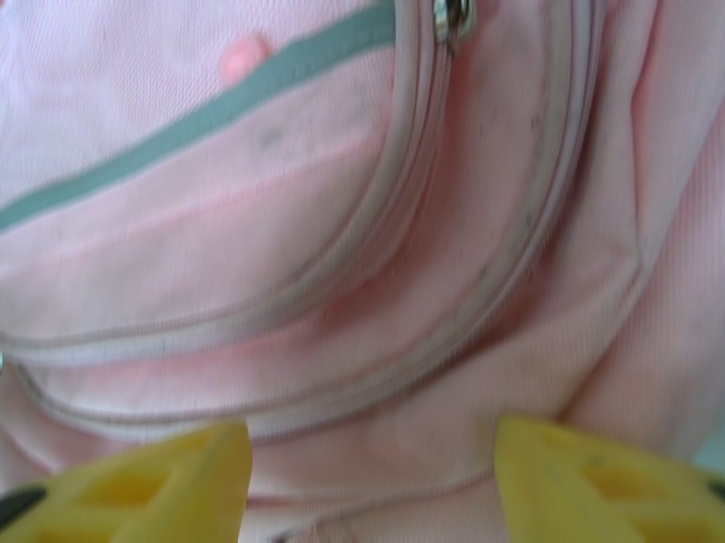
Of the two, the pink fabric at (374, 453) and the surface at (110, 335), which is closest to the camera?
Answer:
The nearer one is the pink fabric at (374, 453).
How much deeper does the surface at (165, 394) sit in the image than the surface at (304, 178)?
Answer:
Roughly 1.0 inches.
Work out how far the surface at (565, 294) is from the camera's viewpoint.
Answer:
3.4 inches from the camera.
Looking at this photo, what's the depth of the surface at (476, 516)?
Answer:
Depth: 3.7 inches.
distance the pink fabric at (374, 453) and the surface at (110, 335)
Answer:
They're about 3.3 inches apart.
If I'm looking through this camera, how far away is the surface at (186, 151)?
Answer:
Roughly 4.6 inches from the viewpoint.
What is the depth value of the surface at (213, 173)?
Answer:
Close to 4.4 inches.
